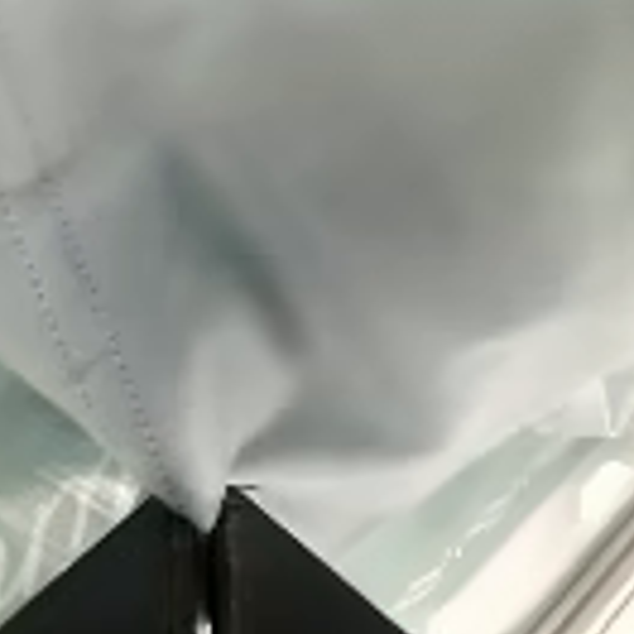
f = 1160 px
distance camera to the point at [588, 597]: 42.0 centimetres
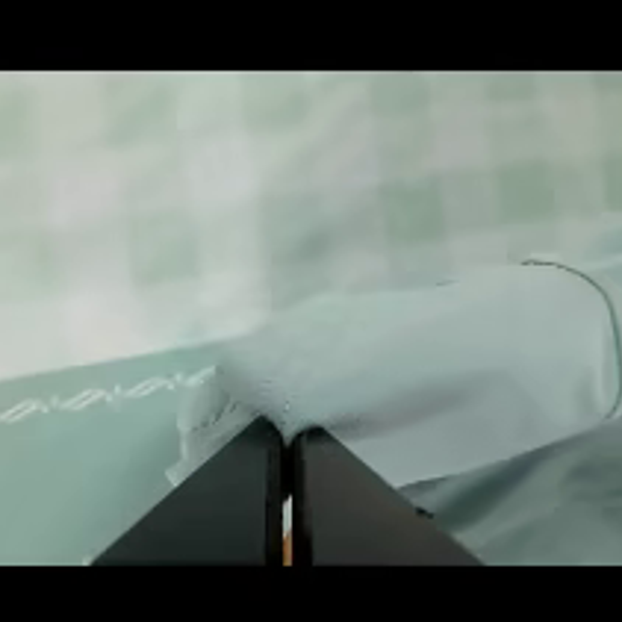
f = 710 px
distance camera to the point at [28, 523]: 38.8 centimetres
